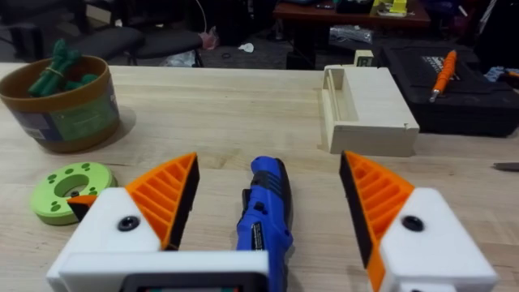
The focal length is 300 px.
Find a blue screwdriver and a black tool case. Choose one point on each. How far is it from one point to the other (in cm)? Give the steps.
Blue screwdriver: pixel (263, 212), depth: about 30.4 cm
Black tool case: pixel (454, 81), depth: about 46.0 cm
Difference across the image: about 34.0 cm
Depth difference = 46.0 - 30.4 = 15.6 cm
Straight-line distance = sqrt(difference across the image^2 + depth difference^2) = sqrt(34.0^2 + 15.6^2) = 37.4 cm
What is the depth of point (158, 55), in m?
1.90
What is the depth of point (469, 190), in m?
0.37
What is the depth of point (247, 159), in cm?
42.2
